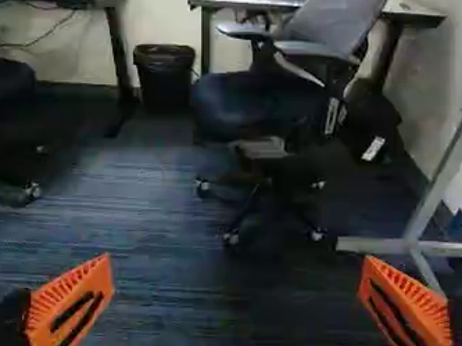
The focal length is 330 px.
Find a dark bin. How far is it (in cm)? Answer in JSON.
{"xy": [163, 64], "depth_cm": 203.0}
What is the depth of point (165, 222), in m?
1.43
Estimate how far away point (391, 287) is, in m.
0.14
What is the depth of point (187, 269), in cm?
124.5
